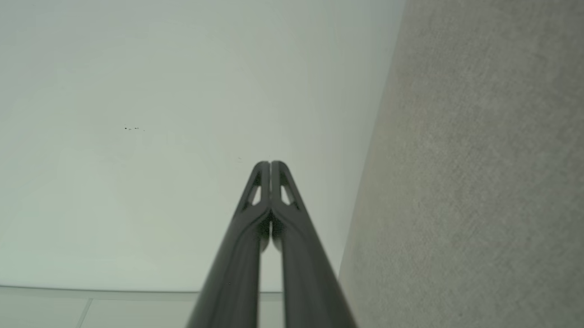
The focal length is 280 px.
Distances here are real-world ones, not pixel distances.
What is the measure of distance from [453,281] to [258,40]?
18.86 inches

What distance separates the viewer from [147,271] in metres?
0.835

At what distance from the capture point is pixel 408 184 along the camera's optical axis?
0.273 m

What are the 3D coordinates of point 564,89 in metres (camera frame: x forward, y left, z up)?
(0.130, -0.126, 0.035)

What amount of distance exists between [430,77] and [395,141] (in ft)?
0.278

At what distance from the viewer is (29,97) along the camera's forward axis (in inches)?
20.85

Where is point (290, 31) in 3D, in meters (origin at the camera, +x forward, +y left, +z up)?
(0.505, 0.004, 0.250)

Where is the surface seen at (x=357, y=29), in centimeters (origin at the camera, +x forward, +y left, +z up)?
(50.8, -12.1, 25.0)

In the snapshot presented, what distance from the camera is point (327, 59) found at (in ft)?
1.765

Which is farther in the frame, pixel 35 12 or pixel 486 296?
pixel 35 12

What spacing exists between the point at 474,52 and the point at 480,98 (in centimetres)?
3.2

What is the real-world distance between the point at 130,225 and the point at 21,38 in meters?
0.503

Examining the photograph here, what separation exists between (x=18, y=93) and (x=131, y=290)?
677 millimetres

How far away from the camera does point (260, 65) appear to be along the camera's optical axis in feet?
1.769

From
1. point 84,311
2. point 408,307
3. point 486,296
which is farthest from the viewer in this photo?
point 84,311

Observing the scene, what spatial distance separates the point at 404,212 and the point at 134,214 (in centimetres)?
68.8

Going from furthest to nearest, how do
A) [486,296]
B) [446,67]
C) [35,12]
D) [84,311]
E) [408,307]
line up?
[84,311]
[35,12]
[408,307]
[446,67]
[486,296]

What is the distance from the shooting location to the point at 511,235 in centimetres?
16.1

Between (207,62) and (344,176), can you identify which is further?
(344,176)

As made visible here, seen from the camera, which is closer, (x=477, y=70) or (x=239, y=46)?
(x=477, y=70)

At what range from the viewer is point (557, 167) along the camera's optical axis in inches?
5.32

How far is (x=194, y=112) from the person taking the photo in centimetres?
58.5

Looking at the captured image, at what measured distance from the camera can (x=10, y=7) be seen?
44.1cm
